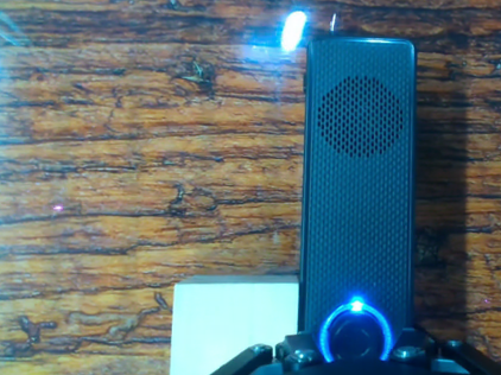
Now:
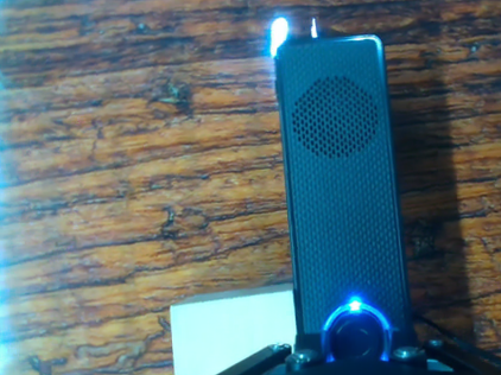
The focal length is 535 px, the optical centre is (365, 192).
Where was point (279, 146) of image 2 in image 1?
[298, 138]
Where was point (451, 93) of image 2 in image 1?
[472, 107]
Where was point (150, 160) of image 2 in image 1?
[166, 136]
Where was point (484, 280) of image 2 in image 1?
[482, 296]
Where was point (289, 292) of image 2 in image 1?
[294, 284]
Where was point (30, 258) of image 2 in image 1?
[32, 218]
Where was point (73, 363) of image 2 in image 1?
[62, 328]
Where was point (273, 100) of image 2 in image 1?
[296, 92]
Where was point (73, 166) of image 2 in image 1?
[86, 132]
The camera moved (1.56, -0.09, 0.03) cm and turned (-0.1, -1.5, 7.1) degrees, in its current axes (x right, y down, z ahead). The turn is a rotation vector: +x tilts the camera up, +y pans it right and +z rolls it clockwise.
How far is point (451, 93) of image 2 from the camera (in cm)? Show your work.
Match in image 1: (472, 107)
Lens distortion: small
Without the rotation = (472, 107) rotated by (0.1, 1.5, -7.1) degrees = (475, 92)
Shift in x = 475 - 451 = 24 px
Pixels from centre = 475 - 365 = 110 px
Depth = (focal length · move right - pixels from centre · move ahead) / shift = (535 · 1.56 - 110 · 0.03) / 24 = (834.6 - 3.3) / 24 = 831.3 / 24 = 34.6 cm
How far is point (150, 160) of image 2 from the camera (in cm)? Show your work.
Match in image 1: (166, 136)
Lens distortion: small
Without the rotation = (166, 136) rotated by (0.1, 1.5, -7.1) degrees = (176, 160)
Shift in x = 176 - 150 = 26 px
Pixels from centre = 176 - 365 = -189 px
Depth = (focal length · move right - pixels from centre · move ahead) / shift = (535 · 1.56 - (-189) · 0.03) / 26 = (834.6 - (-5.67)) / 26 = 840.27 / 26 = 32.3 cm
